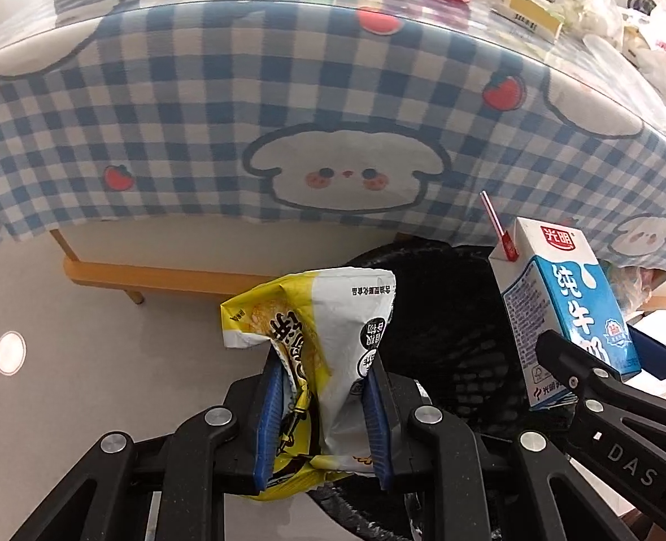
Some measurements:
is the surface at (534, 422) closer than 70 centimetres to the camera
Yes
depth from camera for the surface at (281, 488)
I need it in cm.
9.5
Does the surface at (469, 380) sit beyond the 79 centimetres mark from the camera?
No
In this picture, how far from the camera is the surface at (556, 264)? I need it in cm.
16.6
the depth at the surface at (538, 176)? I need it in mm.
208
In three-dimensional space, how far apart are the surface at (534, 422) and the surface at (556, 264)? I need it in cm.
21.1
